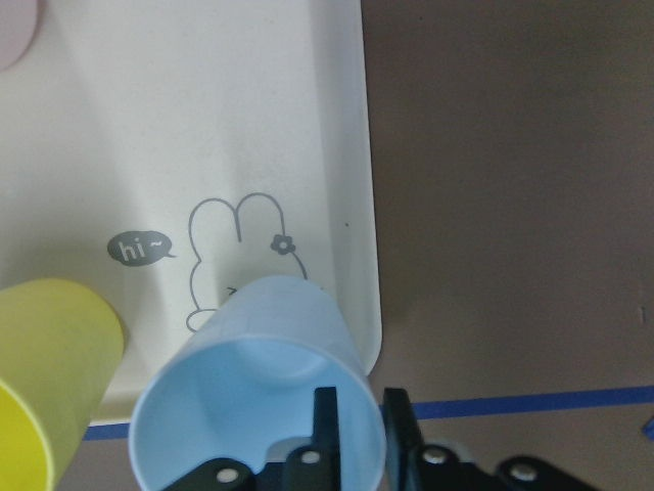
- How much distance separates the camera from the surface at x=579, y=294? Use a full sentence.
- The depth of the surface at x=579, y=294 is 239mm.
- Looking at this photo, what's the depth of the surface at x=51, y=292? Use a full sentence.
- From the lens, the surface at x=51, y=292 is about 204mm away.
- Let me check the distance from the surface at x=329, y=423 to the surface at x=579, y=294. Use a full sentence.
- The distance of the surface at x=329, y=423 from the surface at x=579, y=294 is about 167mm.
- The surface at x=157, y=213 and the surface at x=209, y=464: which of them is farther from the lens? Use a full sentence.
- In terms of distance to the camera, between the surface at x=157, y=213 and the surface at x=209, y=464 the larger belongs to the surface at x=157, y=213.
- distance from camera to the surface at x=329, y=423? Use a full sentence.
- From the lens, the surface at x=329, y=423 is about 132mm away.
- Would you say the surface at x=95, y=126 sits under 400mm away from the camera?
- Yes.
